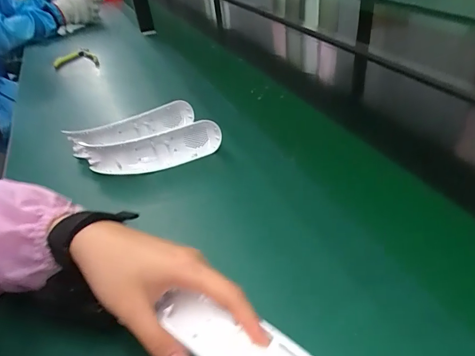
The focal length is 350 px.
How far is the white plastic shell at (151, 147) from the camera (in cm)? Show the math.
Opposite edges: (88, 165), (222, 137)
True span ~ 20.6 cm
Span in pixels = sqrt((222 - 88)**2 + (165 - 137)**2) = 137 px
Distance = focal length * true span / span in pixels = 350 * 20.6 / 137 = 52.6 cm
